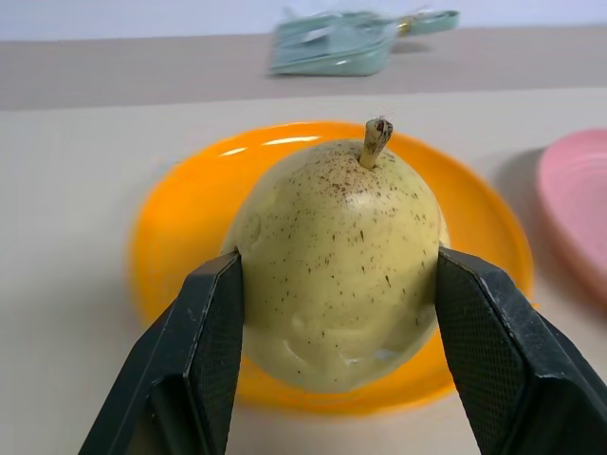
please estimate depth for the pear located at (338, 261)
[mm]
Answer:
about 86 mm
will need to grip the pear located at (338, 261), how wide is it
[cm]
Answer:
about 5.8 cm
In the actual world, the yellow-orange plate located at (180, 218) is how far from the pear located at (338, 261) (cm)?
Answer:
about 14.4 cm
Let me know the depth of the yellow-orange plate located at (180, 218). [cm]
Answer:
about 20.7 cm
